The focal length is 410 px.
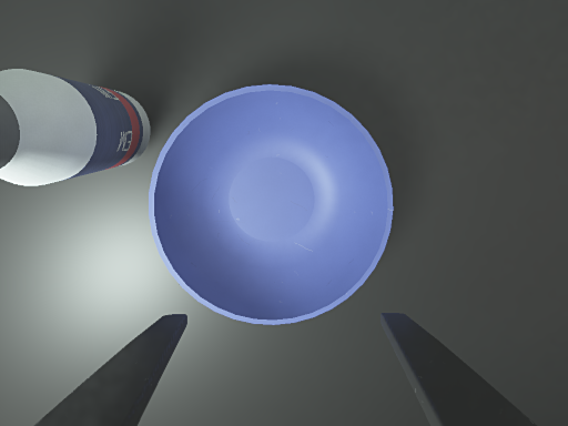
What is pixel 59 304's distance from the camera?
0.928ft

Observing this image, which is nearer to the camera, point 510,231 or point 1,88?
point 1,88

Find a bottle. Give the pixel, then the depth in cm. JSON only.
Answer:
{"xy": [64, 128], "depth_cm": 16.0}

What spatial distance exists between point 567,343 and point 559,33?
213mm

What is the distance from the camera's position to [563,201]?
0.911ft

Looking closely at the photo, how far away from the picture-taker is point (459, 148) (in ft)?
0.881

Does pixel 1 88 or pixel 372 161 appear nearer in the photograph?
pixel 1 88

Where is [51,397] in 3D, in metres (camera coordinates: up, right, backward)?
(-0.133, -0.167, -0.297)

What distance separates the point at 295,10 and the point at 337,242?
0.474ft

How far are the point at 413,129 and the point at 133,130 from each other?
17.1cm

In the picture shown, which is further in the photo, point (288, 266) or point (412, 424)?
point (412, 424)

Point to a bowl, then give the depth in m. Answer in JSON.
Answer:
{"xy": [271, 204], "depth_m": 0.269}

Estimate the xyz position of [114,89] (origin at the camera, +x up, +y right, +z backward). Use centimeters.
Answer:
(7.7, -10.5, -25.5)

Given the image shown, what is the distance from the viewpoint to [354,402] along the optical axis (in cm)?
30.4

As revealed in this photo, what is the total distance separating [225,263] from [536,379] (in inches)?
9.64

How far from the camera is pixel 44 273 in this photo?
27.8 cm

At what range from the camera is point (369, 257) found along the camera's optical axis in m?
0.242

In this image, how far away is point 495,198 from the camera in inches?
10.86

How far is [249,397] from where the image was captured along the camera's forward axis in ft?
0.988
